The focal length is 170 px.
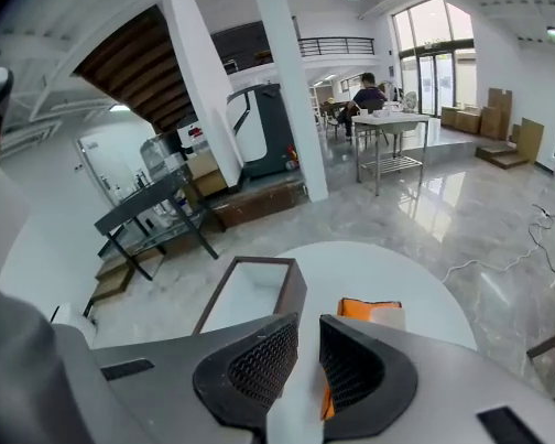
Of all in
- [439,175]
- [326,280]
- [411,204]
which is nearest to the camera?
[326,280]

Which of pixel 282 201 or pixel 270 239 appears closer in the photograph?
pixel 270 239

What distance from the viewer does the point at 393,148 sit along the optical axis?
1.524 m

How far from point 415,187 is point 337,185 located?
3.037 feet

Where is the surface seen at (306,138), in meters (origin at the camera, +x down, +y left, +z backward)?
(-0.789, -0.254, -1.465)

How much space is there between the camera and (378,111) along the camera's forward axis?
4.569 feet

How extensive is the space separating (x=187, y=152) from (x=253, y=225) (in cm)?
153.9

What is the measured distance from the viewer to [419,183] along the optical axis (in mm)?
1509

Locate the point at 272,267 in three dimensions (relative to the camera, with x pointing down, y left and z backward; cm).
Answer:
(7.6, 0.9, -27.5)

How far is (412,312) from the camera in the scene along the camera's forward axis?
0.198m

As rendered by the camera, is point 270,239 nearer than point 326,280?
No

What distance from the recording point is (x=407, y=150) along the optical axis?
1.686 metres

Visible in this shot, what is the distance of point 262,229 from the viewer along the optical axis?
1.713 metres

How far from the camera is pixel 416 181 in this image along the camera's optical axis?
156.0cm

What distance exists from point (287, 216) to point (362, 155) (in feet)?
3.908

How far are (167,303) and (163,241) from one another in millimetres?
573

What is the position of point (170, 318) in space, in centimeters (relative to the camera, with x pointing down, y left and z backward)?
(78.5, 93.3, -118.0)

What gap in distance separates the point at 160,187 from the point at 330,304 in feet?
4.488

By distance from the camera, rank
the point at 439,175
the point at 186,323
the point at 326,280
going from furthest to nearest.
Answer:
the point at 439,175 → the point at 186,323 → the point at 326,280

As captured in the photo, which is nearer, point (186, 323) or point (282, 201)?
point (186, 323)

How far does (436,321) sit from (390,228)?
3.953 feet

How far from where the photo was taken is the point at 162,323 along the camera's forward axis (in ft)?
3.823

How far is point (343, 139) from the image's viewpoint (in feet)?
8.979
